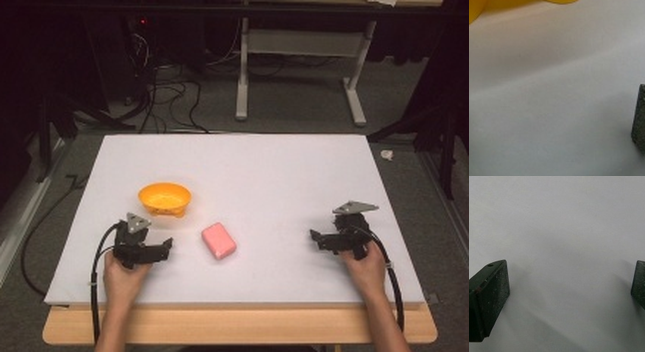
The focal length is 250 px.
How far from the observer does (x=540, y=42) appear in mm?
128

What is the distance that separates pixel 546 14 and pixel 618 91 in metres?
0.06

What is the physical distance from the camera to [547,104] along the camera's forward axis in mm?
113

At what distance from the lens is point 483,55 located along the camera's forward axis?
4.70 inches

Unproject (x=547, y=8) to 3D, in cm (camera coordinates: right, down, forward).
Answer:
(-0.6, -4.3, 13.9)

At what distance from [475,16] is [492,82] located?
0.130 ft

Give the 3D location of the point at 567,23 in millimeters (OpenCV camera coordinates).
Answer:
(5, -34, 135)

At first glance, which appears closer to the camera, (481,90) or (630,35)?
(481,90)

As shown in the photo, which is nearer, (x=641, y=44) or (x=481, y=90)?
(x=481, y=90)

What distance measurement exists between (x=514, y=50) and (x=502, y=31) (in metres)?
0.01

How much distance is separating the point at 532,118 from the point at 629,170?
0.04m

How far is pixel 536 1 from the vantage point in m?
0.14

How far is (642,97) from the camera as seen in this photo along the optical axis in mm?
92

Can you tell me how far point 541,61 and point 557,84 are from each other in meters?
0.01

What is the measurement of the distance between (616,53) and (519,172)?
0.07 meters

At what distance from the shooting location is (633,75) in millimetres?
126

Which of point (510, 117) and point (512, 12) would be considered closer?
point (510, 117)

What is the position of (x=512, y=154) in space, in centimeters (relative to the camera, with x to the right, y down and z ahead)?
(-1.8, 2.7, 10.1)

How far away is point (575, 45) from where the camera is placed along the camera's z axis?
129mm

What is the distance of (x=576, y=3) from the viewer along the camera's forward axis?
5.62 inches

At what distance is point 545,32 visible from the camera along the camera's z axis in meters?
0.13
